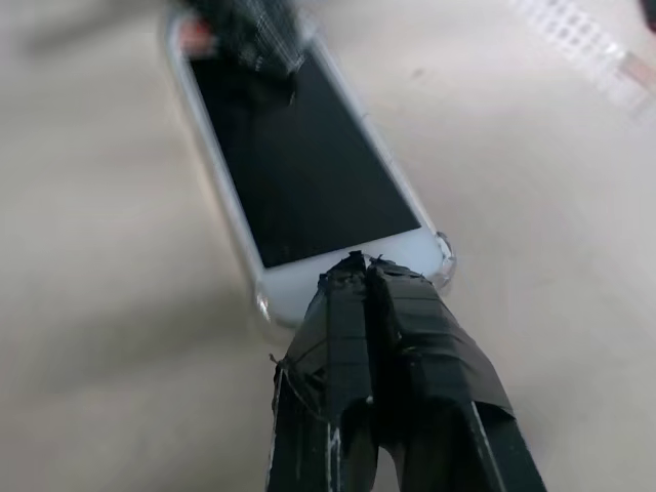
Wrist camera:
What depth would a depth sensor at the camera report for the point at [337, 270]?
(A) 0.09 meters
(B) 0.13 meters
(A)

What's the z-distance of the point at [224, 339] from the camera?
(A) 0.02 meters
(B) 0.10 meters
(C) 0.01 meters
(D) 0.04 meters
(B)

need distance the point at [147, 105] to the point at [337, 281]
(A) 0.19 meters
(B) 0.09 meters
(B)

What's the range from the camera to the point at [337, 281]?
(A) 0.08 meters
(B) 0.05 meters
(A)

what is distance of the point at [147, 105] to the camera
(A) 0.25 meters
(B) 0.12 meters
(B)

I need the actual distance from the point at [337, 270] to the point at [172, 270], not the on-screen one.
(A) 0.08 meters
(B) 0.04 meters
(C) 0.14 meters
(B)

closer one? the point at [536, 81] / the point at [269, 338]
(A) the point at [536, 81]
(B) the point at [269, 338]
(B)

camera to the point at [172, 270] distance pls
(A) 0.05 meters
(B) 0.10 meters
(B)

